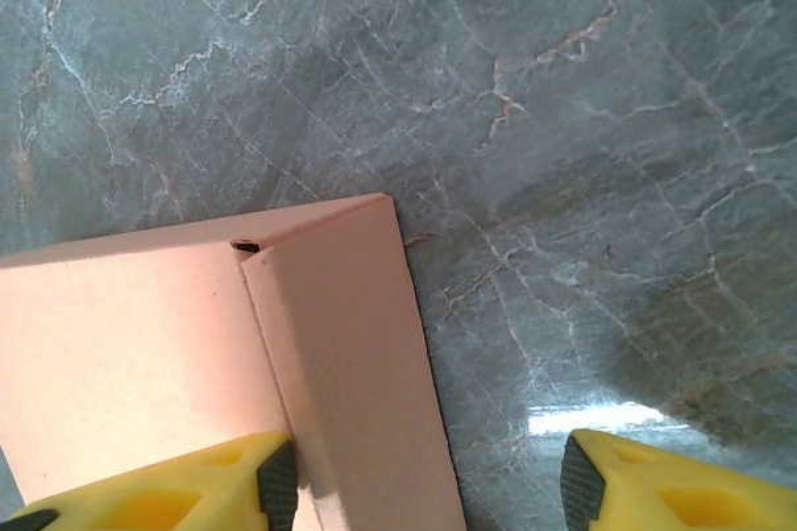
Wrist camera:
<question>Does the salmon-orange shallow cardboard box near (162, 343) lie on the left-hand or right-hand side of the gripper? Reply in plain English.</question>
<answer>Relative to the end effector, the salmon-orange shallow cardboard box near (162, 343) falls on the left.</answer>
